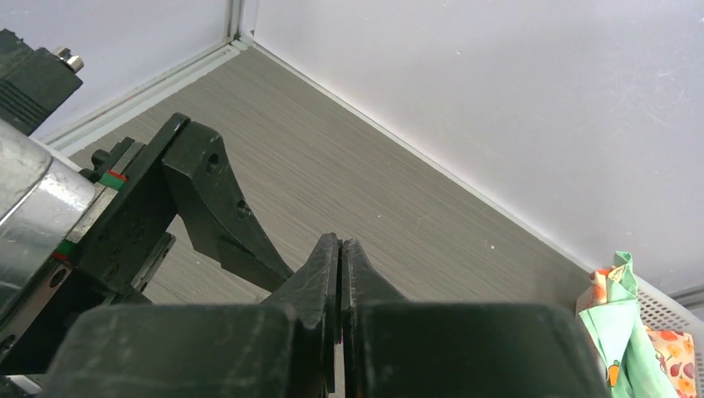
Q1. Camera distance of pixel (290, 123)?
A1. 0.757 meters

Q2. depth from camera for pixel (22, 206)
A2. 0.099 meters

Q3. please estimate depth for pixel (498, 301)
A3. 0.692 meters

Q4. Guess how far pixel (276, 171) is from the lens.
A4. 0.680 meters

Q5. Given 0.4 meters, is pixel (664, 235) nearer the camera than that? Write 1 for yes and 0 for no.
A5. 0

